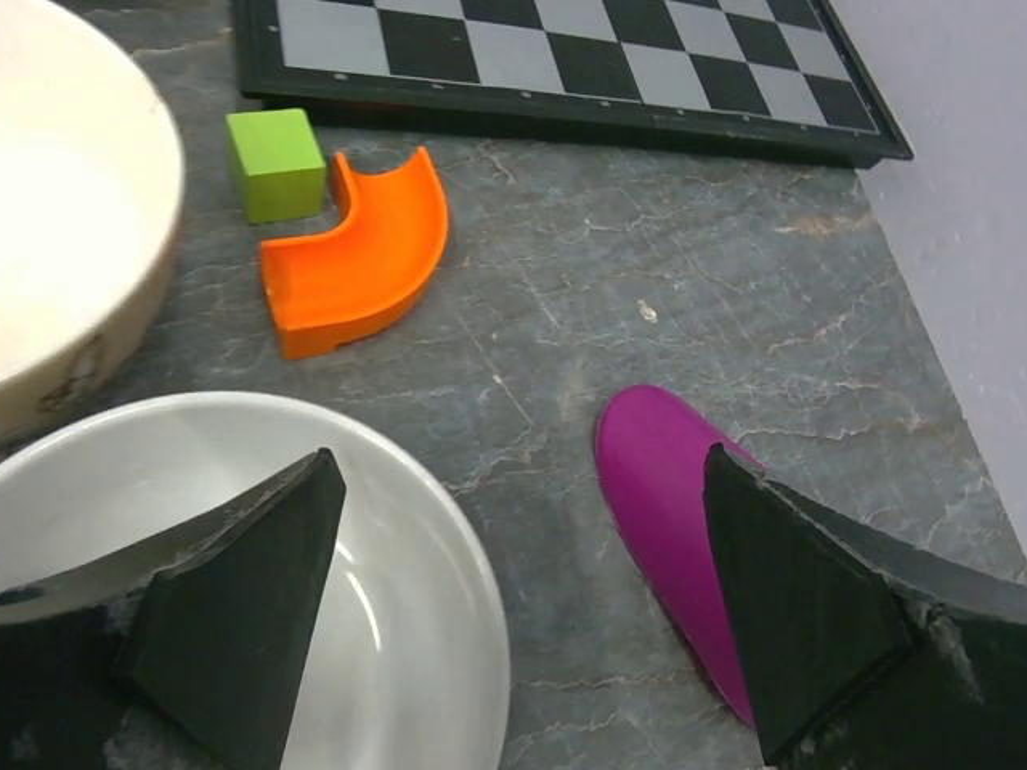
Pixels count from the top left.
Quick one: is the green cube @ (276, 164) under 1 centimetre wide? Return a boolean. False
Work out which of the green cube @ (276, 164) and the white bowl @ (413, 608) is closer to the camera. white bowl
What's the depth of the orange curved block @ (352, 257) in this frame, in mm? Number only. 218
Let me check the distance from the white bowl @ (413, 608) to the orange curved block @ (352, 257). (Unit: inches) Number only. 4.3
